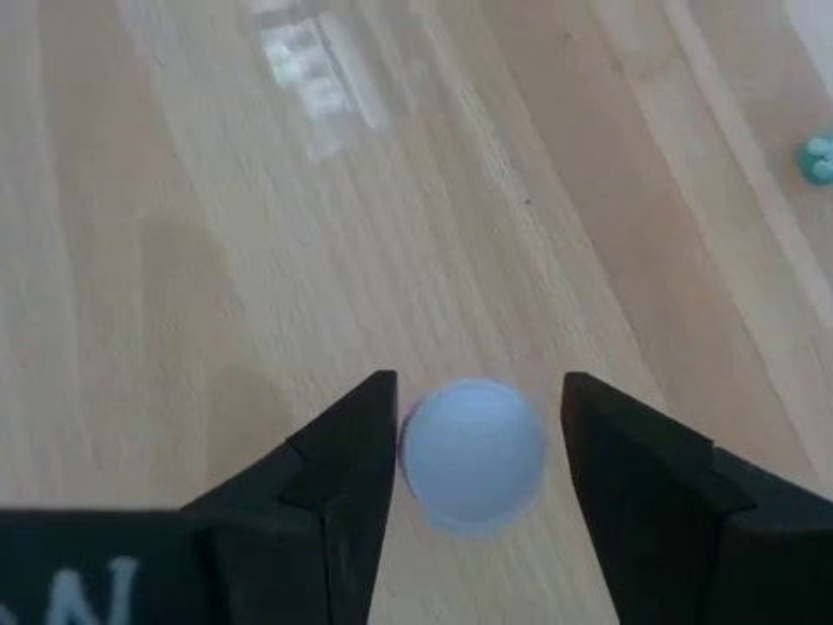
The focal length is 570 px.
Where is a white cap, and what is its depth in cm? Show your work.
Position in the image: (471, 445)
Opposite edges: (472, 379), (472, 533)
Size in pixels = 533 - 379 = 154 px
Actual size ≈ 2.6 cm
Distance = focal length * actual size / size in pixels = 570 * 2.6 / 154 = 9.6 cm
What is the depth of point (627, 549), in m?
0.081
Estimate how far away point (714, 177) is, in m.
0.240
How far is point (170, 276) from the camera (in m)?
0.158
